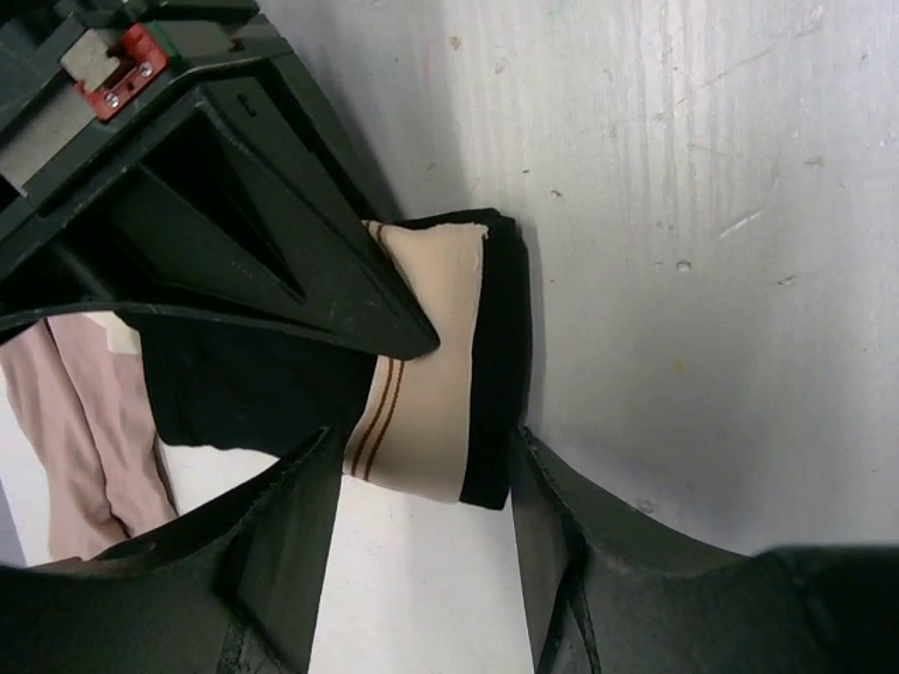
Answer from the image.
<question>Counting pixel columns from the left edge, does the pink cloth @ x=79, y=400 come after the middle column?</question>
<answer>no</answer>
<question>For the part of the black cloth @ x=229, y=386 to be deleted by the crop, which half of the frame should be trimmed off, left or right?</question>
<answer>left</answer>
